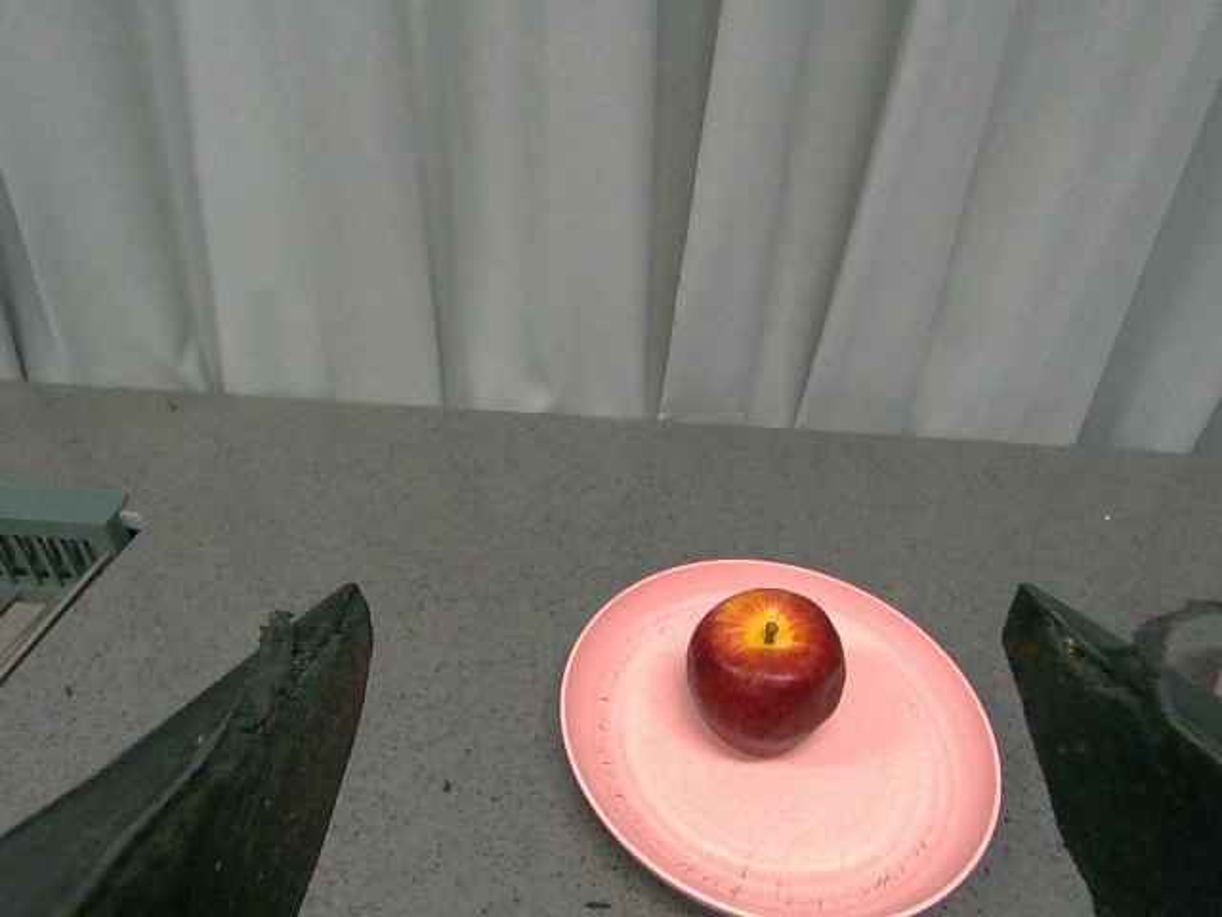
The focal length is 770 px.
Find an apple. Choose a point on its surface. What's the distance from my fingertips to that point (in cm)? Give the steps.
Where the fingertips would meet: at (686, 608), depth ≈ 10.2 cm
Apple: at (768, 667), depth ≈ 36.6 cm
Forward = object depth - fingertip depth = 36.6 - 10.2 = 26.4 cm
Right of the fingertips ≈ 6.6 cm
Down from the fingertips ≈ 7.6 cm
Distance = sqrt(forward^2 + right^2 + down^2) = sqrt(26.4^2 + 6.6^2 + 7.6^2) = 28.3 cm
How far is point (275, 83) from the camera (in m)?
0.56
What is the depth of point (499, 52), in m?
0.54
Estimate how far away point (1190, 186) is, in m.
0.60
